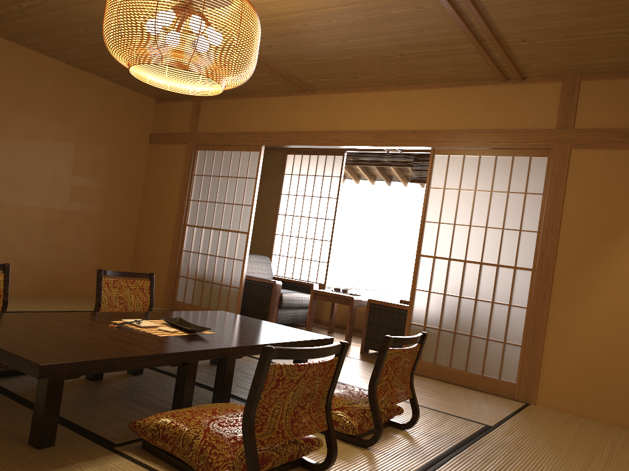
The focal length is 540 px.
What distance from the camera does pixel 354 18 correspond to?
12.1 ft

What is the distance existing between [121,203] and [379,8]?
4194 millimetres

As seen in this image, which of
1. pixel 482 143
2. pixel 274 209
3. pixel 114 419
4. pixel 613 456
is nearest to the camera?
pixel 114 419

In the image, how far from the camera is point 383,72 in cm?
464

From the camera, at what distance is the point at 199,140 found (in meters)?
6.26

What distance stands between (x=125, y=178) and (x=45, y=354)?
479cm

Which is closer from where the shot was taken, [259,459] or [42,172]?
[259,459]

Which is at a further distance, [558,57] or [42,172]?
[42,172]

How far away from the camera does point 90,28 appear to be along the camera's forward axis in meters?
4.61

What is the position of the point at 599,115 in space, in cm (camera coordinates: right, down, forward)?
(209, -96, 400)

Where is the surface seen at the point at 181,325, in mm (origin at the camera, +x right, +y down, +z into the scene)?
(-760, 452, 3111)

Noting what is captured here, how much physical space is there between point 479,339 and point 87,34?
17.9ft

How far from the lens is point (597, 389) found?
3.85 metres

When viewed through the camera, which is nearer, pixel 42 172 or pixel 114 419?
pixel 114 419

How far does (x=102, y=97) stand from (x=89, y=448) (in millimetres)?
4964

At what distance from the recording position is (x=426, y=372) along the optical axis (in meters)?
4.55

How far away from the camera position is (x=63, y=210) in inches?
233

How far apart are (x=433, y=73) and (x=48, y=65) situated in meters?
3.90

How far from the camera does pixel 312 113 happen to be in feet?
17.8

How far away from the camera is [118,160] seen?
641 cm

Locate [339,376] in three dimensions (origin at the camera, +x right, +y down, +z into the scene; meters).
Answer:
(0.19, 0.97, 4.06)

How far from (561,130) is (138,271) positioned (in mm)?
4891

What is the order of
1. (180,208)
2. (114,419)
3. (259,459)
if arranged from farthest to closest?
(180,208) > (114,419) > (259,459)
